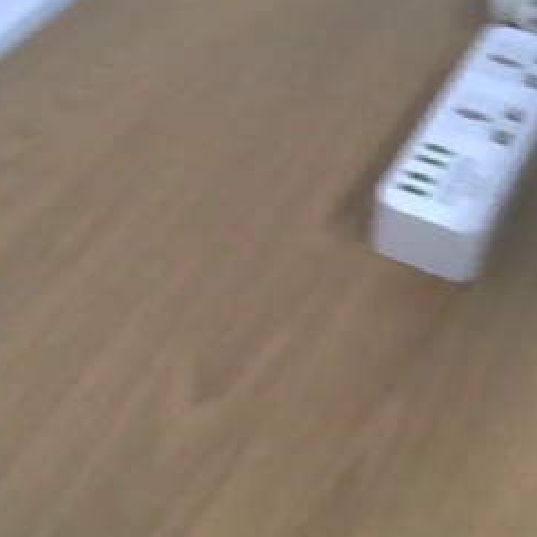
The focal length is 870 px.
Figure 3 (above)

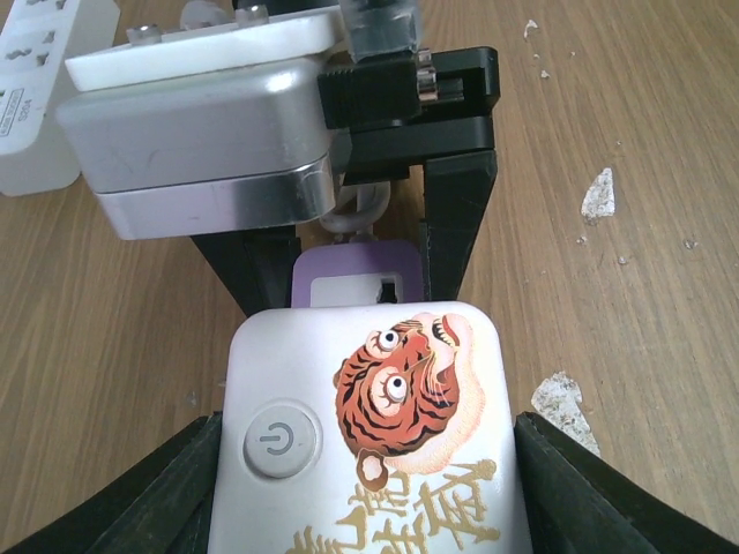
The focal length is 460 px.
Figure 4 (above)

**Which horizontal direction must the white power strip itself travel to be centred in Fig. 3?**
Left

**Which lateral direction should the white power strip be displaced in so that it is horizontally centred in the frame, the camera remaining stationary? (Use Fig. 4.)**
Right

